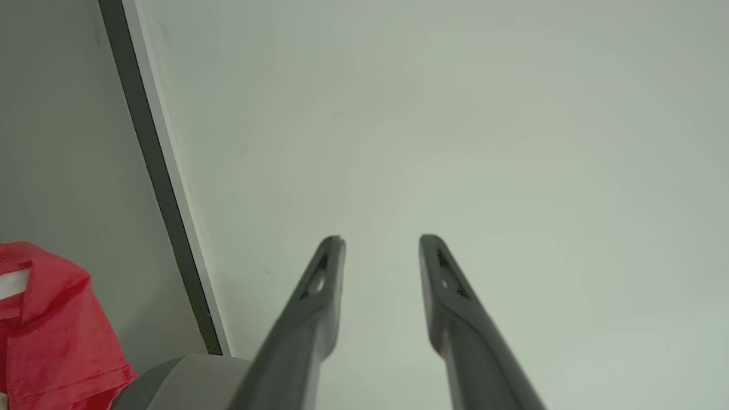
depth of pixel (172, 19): 590mm
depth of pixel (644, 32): 526mm
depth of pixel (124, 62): 628mm
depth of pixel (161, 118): 661mm
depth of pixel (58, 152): 535mm
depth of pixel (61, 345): 344mm
